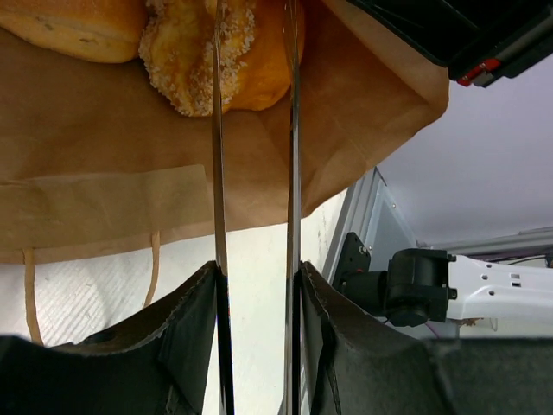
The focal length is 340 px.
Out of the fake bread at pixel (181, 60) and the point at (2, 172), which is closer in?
point at (2, 172)
